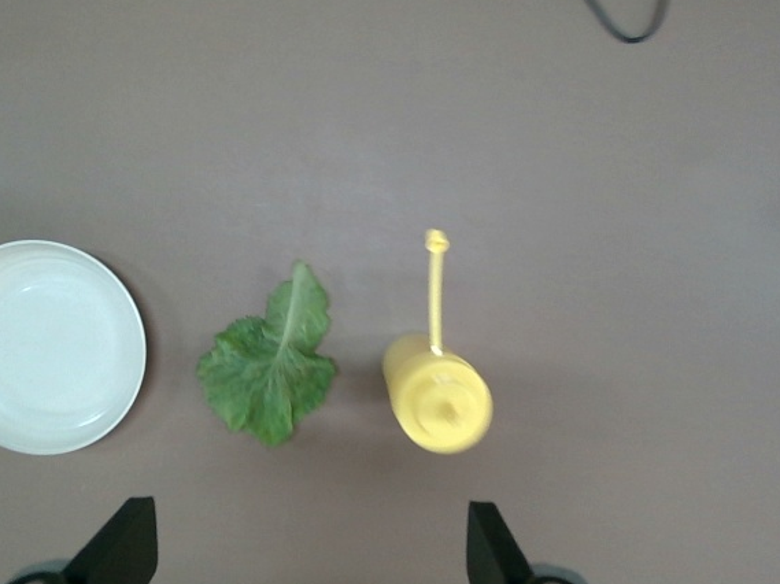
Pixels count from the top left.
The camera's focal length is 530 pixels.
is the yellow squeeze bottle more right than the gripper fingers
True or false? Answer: True.
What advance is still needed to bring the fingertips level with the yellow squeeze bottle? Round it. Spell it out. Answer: Seven inches.
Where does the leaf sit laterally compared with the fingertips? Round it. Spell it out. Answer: Three inches left.
